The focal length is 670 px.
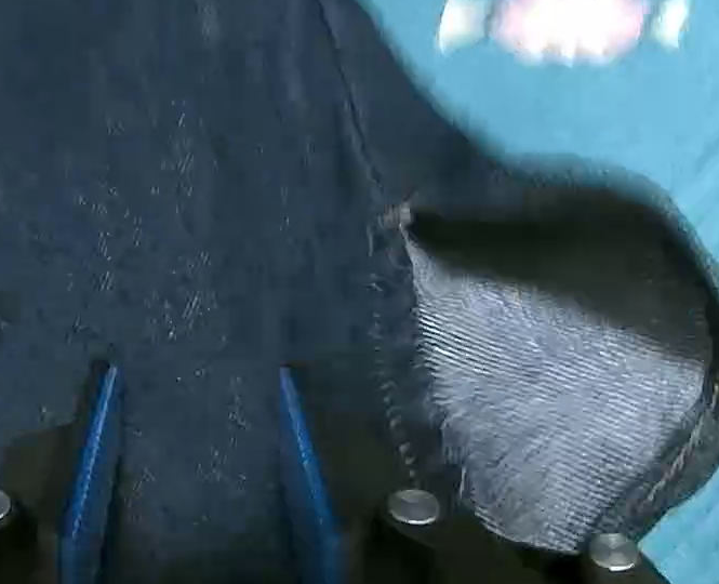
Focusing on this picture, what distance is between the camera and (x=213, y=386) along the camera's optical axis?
13.8 centimetres

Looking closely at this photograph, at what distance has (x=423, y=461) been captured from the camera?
0.14m

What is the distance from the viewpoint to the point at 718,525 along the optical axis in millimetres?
245

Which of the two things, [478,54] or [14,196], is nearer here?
[14,196]

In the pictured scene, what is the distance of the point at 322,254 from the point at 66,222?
6.3 centimetres

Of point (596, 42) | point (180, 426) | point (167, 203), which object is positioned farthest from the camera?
point (596, 42)

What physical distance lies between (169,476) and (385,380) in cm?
5.2

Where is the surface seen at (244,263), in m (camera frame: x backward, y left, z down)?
(-0.153, 0.026, -0.007)

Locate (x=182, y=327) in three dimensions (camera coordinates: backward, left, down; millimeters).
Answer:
(-144, 39, 8)

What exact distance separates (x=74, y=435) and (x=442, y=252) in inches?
3.97

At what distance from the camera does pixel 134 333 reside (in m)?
0.14

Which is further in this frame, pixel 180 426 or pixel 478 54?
pixel 478 54

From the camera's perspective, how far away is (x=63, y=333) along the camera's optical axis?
0.457ft

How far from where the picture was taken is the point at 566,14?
40.1cm

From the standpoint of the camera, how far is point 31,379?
0.13 meters

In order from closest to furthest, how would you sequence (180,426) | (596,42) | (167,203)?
(180,426)
(167,203)
(596,42)

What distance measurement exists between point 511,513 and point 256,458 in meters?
0.06

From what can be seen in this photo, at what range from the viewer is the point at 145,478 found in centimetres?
12.6

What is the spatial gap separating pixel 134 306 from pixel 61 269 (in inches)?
0.84

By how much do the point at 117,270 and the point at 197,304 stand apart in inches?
0.83

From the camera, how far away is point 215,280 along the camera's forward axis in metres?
0.15

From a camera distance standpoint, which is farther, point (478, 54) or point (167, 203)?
point (478, 54)

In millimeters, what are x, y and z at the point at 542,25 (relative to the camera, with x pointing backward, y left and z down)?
(-398, -126, -165)
